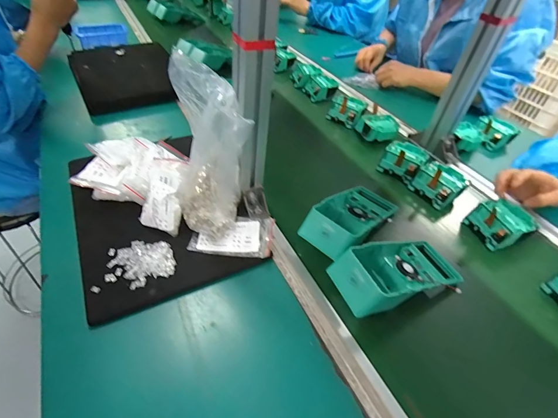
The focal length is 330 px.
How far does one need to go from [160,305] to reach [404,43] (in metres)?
1.043

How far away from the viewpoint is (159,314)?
403mm

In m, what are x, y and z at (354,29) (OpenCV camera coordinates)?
(0.294, -0.707, 1.311)

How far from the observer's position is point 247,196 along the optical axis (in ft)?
1.761

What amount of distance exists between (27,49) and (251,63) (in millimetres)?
631

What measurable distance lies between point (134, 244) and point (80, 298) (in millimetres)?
95

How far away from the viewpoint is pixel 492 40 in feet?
1.898

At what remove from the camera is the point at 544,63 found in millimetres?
1287

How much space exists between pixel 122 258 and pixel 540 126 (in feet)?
5.254

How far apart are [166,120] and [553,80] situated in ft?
4.707

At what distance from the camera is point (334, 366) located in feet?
1.252

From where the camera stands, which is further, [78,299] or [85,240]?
[85,240]

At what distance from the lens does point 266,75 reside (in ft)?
1.384

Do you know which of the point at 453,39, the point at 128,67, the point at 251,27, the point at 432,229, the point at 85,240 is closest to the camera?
the point at 251,27

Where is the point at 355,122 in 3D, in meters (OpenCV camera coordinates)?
(0.178, -0.204, 0.783)

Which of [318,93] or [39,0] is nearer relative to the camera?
[39,0]

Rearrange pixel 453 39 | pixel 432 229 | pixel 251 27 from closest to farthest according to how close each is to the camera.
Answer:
pixel 251 27 < pixel 432 229 < pixel 453 39

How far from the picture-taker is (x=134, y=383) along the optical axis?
1.166ft

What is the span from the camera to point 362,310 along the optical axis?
0.413 m

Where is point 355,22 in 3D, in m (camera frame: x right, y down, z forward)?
(0.297, -0.730, 1.303)

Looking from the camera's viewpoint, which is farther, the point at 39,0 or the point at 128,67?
the point at 128,67

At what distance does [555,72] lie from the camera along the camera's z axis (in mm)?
1277

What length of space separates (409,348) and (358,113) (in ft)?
1.674
